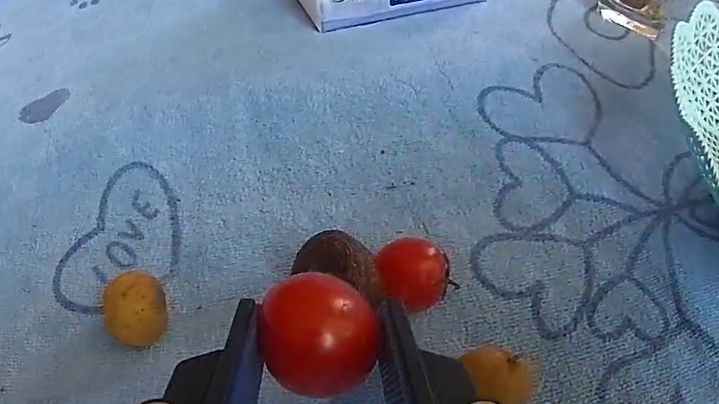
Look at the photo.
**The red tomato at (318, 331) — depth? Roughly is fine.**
Somewhere near 10 cm.

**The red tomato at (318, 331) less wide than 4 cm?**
yep

